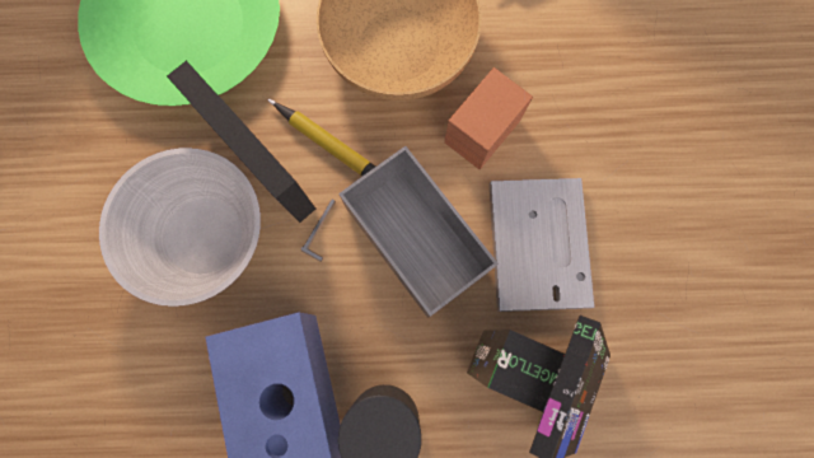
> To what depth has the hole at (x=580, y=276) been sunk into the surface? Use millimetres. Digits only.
6
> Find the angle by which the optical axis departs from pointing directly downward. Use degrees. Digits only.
11
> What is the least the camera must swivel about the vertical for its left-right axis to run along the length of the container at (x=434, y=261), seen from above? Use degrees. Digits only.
53
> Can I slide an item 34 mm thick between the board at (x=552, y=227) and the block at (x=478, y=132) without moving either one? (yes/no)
no
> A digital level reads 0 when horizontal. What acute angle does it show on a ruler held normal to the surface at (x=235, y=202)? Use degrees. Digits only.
30
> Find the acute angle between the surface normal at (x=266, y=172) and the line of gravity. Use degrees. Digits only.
0
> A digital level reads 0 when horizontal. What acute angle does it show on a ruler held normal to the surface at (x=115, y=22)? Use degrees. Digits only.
63
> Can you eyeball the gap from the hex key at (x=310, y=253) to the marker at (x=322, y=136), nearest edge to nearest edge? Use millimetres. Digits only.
33
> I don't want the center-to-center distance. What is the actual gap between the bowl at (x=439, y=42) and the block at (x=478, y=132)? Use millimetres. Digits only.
23
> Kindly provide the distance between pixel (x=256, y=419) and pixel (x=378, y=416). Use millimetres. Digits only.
89
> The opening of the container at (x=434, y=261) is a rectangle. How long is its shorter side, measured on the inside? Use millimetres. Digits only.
64
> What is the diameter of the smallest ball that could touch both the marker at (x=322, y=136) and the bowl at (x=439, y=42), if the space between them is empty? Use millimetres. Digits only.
48
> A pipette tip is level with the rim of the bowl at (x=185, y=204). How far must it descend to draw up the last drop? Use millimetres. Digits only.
51
